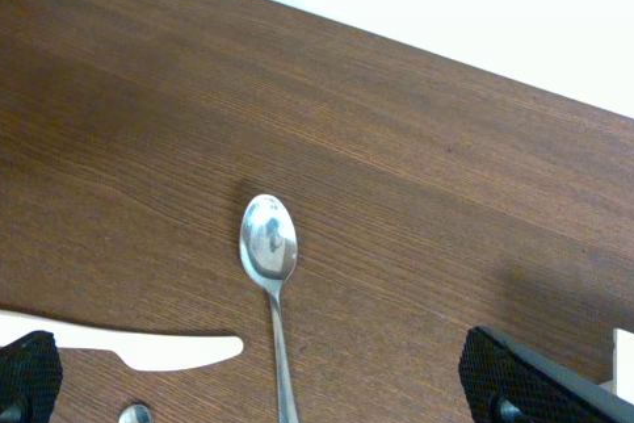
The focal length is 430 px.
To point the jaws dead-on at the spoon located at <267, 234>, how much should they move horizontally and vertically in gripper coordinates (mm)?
2 right; 78 down
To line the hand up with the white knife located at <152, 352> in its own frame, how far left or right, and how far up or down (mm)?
72 left; 137 down
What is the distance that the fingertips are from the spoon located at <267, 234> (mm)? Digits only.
201
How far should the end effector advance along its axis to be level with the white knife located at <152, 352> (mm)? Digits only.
134
